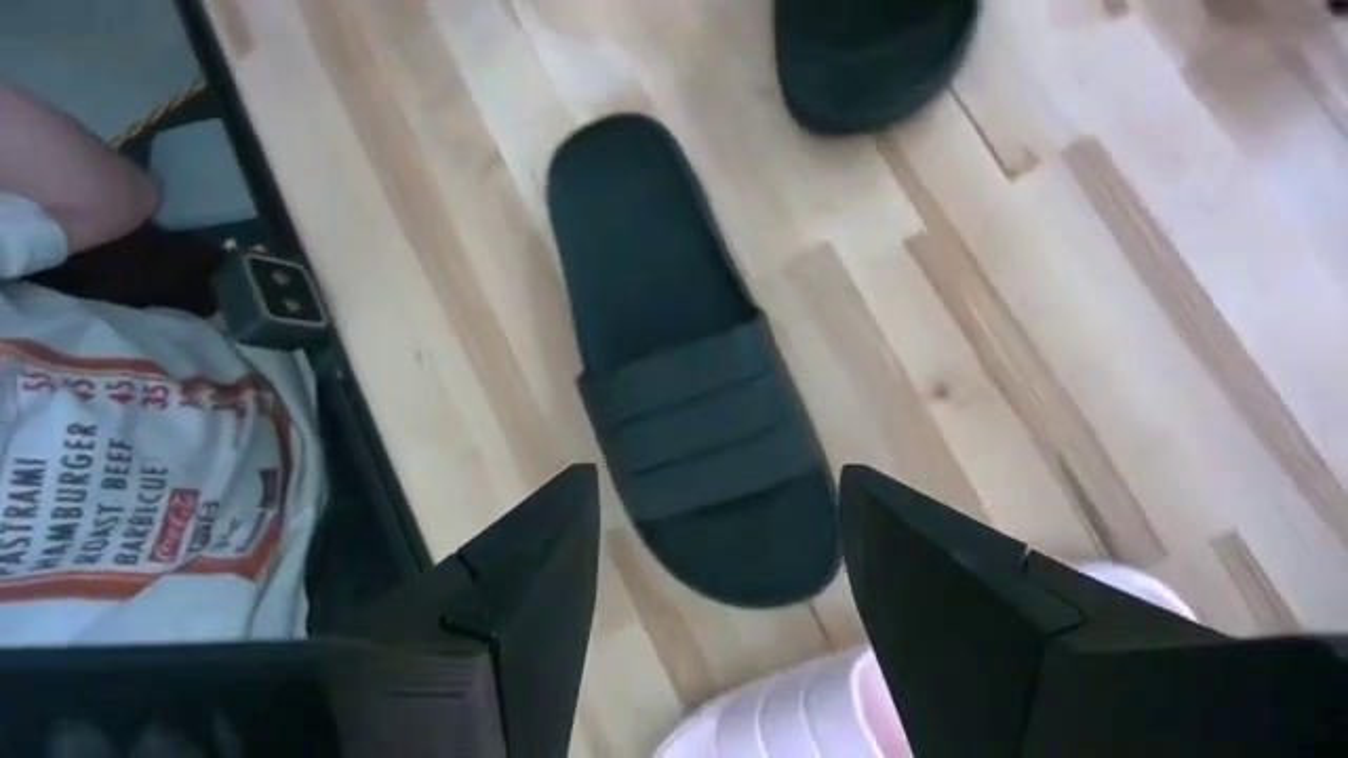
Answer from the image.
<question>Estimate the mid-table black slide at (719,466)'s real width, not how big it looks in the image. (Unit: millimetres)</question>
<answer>89 millimetres.</answer>
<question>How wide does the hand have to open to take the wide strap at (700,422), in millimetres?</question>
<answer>89 millimetres.</answer>
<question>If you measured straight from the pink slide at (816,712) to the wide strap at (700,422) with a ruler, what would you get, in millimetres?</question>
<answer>128 millimetres.</answer>
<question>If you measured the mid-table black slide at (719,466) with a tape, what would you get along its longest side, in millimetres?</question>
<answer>254 millimetres.</answer>
